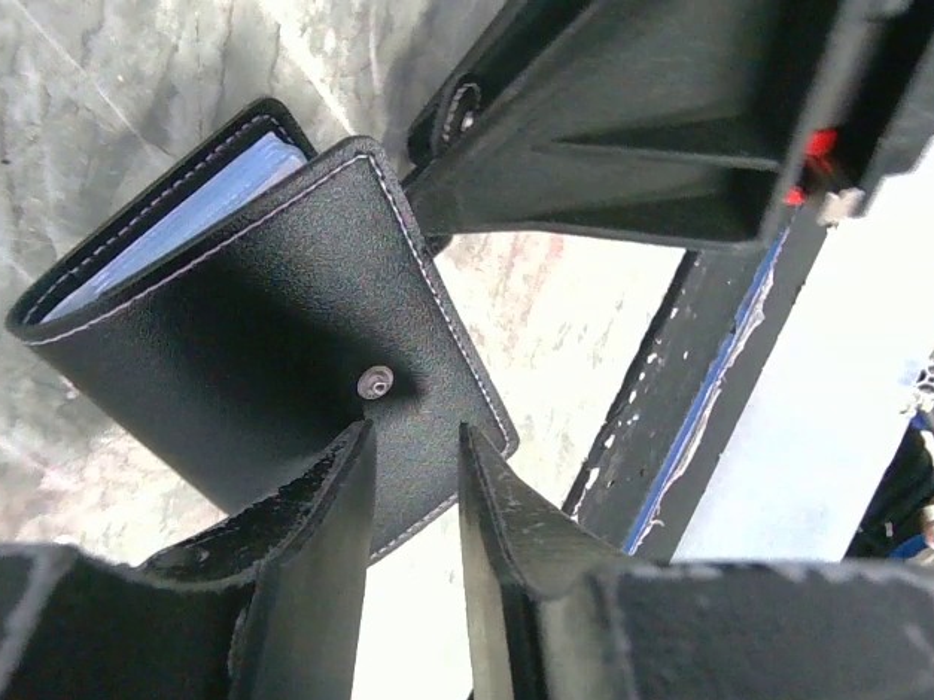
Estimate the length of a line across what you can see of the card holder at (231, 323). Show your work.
Actual size ≈ 10.9 cm
Edge pixels: (152, 187), (428, 521)
Size in pixels = √((428 − 152)² + (521 − 187)²) = 433 px
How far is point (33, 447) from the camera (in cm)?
13.8
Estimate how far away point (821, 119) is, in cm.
11.7
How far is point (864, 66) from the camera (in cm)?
11.6
